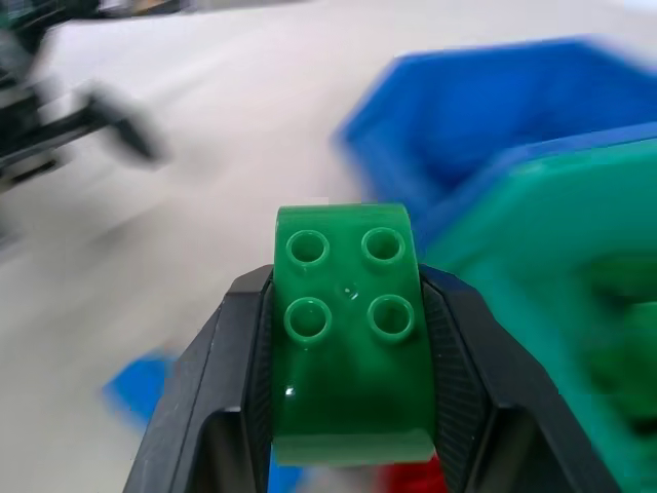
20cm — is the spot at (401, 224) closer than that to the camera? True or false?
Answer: true
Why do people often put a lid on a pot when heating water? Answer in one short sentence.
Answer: A lid keeps the heat in, so the water boils faster.
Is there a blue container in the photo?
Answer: Yes, there is.
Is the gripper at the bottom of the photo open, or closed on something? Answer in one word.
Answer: Closed
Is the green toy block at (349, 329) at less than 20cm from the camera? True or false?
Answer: true
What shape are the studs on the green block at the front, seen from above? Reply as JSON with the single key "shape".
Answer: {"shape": "round"}
